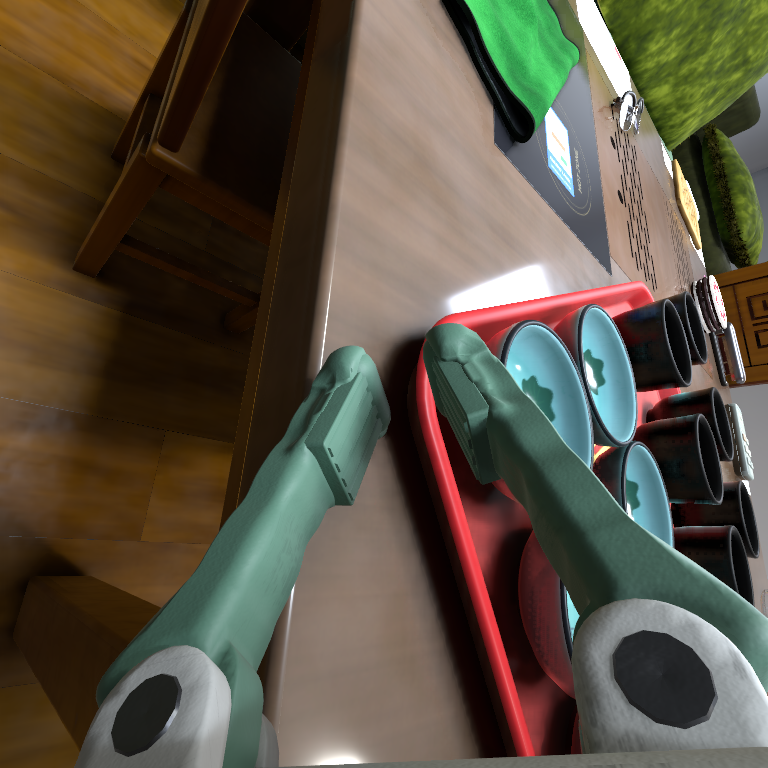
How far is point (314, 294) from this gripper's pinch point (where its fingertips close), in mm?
50

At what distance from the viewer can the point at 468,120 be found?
0.264m

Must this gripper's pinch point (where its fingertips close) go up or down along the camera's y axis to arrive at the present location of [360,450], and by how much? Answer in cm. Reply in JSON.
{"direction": "down", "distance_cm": 2.0}

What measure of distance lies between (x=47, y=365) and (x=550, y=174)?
0.658 metres

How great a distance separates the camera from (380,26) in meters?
0.216

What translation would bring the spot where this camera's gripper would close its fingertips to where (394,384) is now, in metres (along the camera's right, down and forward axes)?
(-0.003, 0.002, 0.038)

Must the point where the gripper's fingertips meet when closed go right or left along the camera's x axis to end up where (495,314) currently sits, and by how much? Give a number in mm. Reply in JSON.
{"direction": "right", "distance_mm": 44}

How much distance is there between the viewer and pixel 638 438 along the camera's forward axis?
316 mm

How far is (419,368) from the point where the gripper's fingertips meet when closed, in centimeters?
2.3

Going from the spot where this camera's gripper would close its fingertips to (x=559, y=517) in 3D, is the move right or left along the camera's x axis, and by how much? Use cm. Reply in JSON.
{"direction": "right", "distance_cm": 2.1}

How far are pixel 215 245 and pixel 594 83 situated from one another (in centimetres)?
64.0

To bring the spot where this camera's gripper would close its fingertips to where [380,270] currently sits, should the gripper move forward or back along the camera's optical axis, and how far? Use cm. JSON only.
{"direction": "forward", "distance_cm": 4.5}

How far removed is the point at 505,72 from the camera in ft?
0.963

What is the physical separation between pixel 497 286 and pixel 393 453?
0.132 m

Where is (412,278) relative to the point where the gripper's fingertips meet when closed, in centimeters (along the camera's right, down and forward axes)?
(0.6, -4.4, 6.0)

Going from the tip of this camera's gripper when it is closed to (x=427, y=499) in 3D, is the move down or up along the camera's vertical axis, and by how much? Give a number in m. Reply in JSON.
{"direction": "down", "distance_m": 0.048}

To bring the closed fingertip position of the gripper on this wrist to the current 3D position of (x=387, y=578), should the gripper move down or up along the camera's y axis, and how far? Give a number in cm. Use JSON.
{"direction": "down", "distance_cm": 6.9}

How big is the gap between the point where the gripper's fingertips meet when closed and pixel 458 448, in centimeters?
6.7

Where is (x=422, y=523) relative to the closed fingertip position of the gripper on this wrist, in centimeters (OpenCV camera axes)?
(0.8, 5.6, 3.4)

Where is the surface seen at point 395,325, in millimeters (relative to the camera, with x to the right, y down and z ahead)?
(5, -24, 181)
